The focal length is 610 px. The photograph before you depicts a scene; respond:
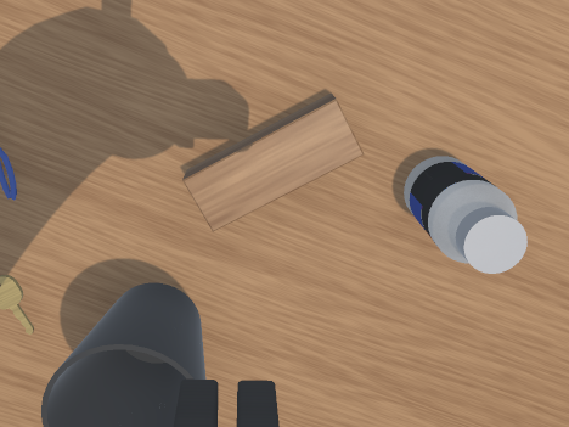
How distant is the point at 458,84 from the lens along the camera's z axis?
37.1 centimetres

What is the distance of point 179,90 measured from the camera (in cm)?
36.5

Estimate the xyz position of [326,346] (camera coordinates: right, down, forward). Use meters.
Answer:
(0.028, 0.090, 0.423)

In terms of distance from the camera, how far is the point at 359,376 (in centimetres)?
43.1

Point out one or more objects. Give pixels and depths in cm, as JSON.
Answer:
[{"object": "key", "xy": [9, 298], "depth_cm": 39.8}, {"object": "block", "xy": [272, 162], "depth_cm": 35.3}, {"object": "bottle", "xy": [466, 214], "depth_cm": 31.1}, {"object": "cup", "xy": [125, 389], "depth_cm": 38.7}]

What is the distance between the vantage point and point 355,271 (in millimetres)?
406

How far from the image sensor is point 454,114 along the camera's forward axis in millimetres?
377

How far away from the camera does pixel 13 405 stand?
0.428 m

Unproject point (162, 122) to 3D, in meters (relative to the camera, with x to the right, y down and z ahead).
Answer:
(-0.075, -0.056, 0.370)

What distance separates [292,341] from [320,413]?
0.061 meters

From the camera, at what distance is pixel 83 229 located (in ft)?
1.276

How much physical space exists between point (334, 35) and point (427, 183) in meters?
0.101

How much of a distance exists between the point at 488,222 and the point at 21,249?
0.285 metres

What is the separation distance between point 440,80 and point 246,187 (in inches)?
5.21

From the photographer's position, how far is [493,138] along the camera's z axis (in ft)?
1.255
